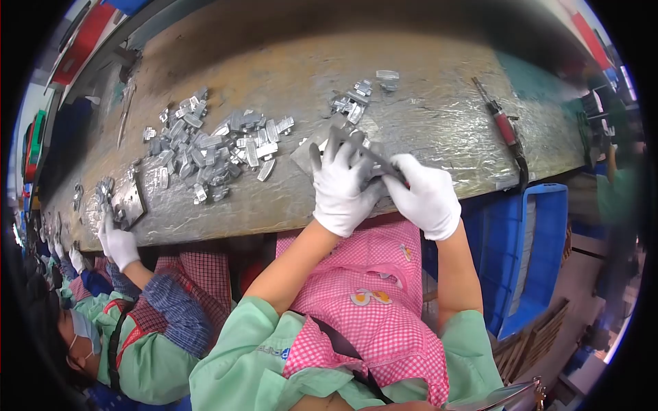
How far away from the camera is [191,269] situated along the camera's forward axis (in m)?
0.535

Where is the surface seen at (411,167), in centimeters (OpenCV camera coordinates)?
(9.4, -3.7, 23.2)

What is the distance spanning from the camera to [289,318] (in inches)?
9.41

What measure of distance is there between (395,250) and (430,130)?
26.1 centimetres

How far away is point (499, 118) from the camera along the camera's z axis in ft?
1.150

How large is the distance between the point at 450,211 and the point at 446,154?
0.192m

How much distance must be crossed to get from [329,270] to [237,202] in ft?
0.755

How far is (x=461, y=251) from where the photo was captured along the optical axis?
254mm

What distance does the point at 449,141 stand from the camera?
374 mm

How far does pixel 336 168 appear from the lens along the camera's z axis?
28.5 cm

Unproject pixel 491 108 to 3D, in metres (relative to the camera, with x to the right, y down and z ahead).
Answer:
(0.384, -0.218, 0.356)

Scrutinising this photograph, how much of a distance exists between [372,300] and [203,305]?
20.16 inches

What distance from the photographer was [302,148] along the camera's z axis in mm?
363

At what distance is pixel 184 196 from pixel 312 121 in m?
0.324

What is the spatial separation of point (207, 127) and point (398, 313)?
19.72 inches

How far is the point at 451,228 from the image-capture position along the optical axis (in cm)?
23.8

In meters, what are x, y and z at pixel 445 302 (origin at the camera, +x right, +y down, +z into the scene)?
(0.198, 0.178, 0.293)

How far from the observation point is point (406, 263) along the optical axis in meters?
0.405
